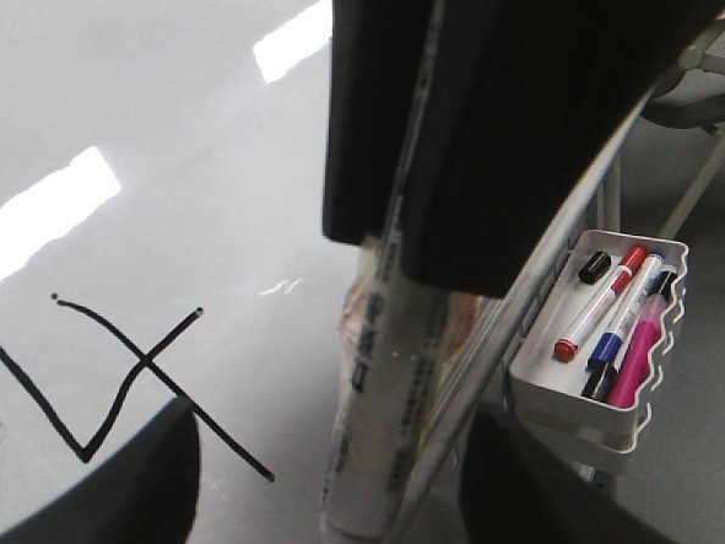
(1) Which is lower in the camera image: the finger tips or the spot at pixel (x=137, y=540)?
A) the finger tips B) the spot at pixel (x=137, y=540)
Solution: B)
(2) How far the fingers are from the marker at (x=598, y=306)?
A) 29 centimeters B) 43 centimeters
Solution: B)
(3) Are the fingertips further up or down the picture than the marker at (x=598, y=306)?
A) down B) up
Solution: A)
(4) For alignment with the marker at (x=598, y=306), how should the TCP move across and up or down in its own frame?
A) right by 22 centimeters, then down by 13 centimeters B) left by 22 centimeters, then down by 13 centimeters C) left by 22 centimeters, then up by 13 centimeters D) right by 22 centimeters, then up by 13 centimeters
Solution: A)
